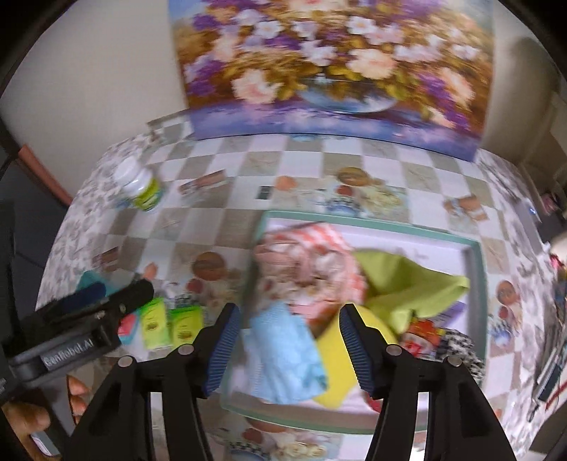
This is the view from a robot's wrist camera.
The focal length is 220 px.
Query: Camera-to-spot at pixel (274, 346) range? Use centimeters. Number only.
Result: 16.8
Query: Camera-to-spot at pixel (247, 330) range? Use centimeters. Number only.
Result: 18.8
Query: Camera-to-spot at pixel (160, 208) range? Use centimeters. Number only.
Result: 33.3
